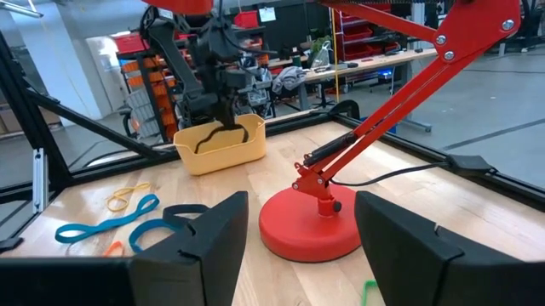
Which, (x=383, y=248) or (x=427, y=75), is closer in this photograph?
(x=383, y=248)

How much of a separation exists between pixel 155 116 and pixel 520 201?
2634 mm

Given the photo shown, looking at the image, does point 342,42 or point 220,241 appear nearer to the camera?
point 220,241

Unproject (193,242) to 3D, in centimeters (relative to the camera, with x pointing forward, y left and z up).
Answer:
(6.5, 1.9, -2.1)

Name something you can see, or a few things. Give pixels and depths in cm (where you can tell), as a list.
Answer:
- bin [220,151]: 57.4 cm
- band [223,131]

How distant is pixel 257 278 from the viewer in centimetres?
30.7

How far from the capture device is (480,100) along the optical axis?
3246 mm

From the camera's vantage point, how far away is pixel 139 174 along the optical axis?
0.668 meters

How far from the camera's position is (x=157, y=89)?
8.209 feet

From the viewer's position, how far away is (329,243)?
0.310 m

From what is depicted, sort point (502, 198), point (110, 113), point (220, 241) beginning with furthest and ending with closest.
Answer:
point (110, 113) > point (502, 198) > point (220, 241)

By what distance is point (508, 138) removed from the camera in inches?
89.71

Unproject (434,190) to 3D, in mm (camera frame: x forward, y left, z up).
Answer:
(400, -234, -54)

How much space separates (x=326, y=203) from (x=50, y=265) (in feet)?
1.050

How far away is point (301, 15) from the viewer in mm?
3422

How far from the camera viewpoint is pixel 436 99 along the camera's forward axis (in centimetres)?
359.3

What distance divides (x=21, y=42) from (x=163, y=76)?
11.223 ft

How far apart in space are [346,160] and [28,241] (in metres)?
0.540
